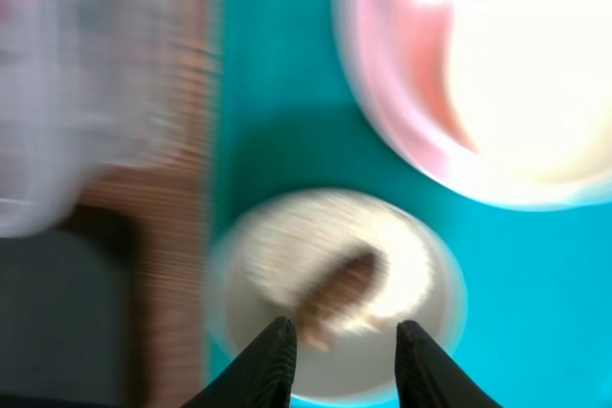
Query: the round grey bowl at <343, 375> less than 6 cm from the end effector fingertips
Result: No.
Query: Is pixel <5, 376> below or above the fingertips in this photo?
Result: Below.
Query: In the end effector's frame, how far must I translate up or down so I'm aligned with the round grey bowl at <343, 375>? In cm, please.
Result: 10.9 down
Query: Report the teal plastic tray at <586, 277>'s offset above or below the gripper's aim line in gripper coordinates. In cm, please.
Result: 7.1 down
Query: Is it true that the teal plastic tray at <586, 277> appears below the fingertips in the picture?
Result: No.
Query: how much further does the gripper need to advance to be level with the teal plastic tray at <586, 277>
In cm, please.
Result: 11.8
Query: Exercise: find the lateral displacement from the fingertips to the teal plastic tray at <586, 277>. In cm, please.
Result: 15.3 to the right
